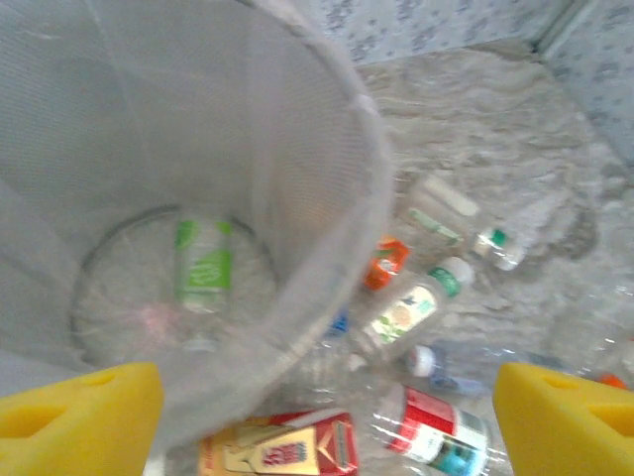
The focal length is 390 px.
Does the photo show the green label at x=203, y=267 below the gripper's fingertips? no
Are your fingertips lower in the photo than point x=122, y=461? no
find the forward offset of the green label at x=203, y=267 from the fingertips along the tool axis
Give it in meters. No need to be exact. 0.26
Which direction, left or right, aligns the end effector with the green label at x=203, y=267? left
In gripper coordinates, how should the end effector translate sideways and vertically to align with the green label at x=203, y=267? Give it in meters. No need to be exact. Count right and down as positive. -0.12, 0.12
